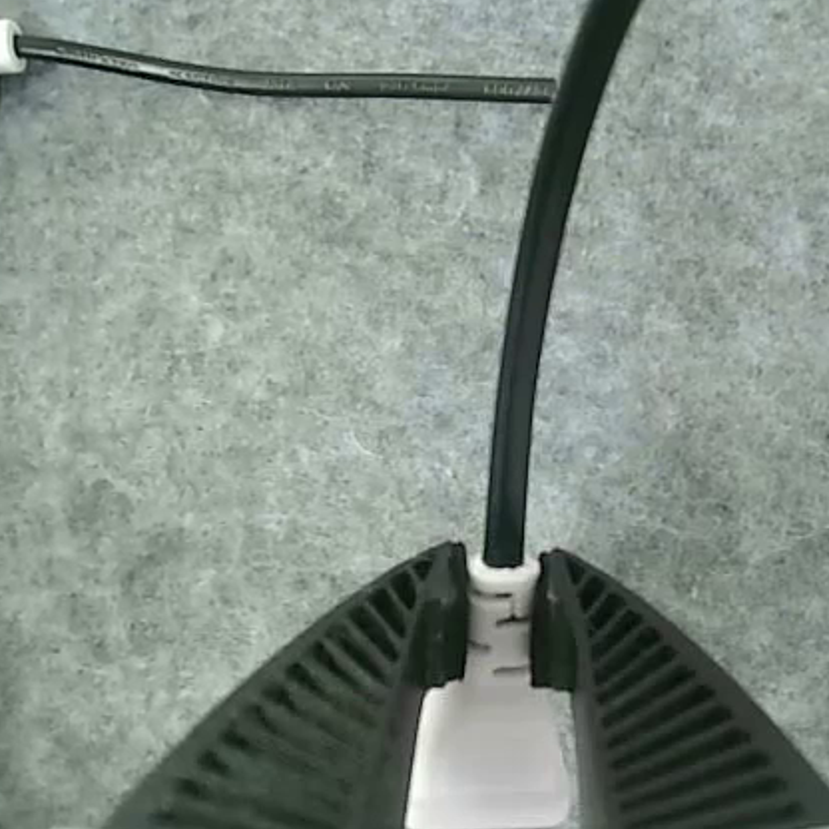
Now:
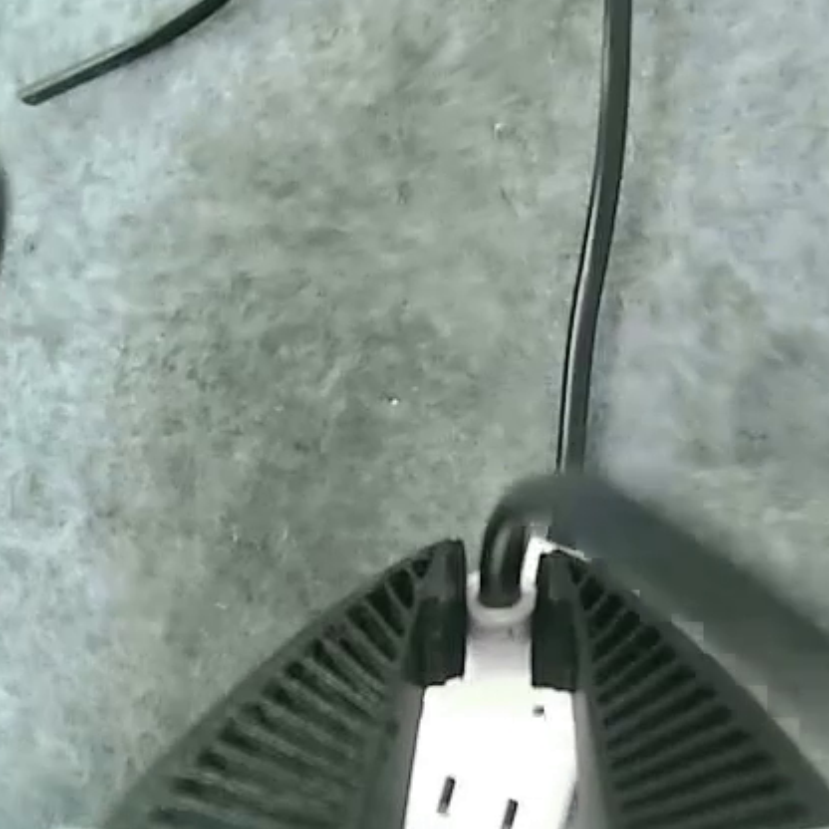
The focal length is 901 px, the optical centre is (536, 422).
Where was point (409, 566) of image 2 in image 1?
on the gripper
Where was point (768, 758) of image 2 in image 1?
on the gripper
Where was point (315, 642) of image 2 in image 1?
on the gripper
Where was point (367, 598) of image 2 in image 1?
on the gripper
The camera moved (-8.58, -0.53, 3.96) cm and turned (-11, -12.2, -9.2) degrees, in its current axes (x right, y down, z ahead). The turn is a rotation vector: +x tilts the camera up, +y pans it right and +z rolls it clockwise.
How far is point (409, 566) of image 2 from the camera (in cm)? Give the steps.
In image 1: it moves with the camera, so can't triangulate
Estimated depth ≈ 12.5 cm
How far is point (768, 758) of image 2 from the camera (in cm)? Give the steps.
In image 1: it moves with the camera, so can't triangulate
Estimated depth ≈ 8.9 cm
